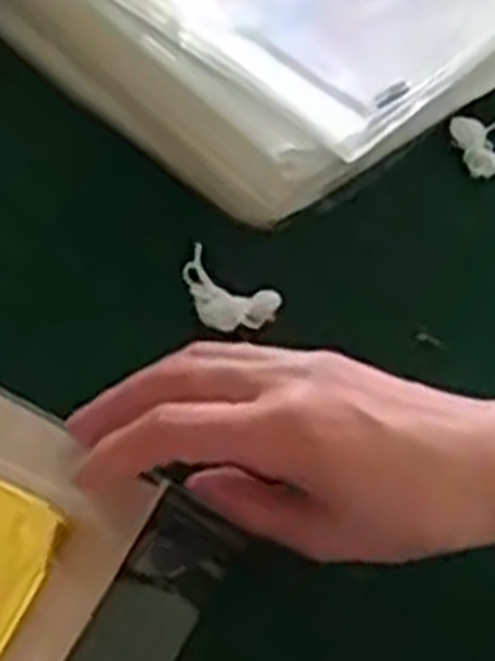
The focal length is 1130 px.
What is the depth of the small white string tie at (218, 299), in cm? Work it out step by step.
Edge pixels: (184, 265), (273, 321)
Real size ~ 4.3 cm
Size in pixels = sqrt((273 - 184)**2 + (321 - 265)**2) = 105 px
Depth = focal length * real size / size in pixels = 1130 * 4.3 / 105 = 46.3 cm
